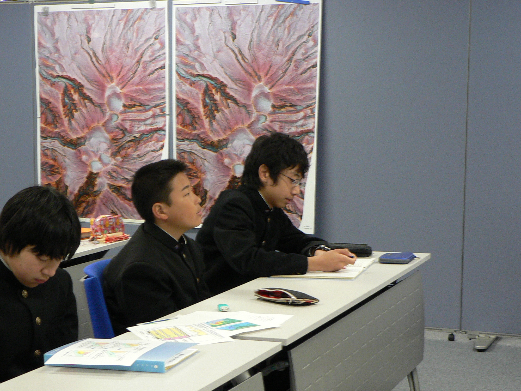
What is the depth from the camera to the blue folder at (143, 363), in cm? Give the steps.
Opposite edges: (44, 354), (191, 354)
Physical size across the line of sight ≈ 37.0 cm
Size in pixels = 191 - 44 = 147 px
Focal length ≈ 1140 px
Depth = focal length × physical size / size in pixels = 1140 × 37.0 / 147 = 286.9 cm
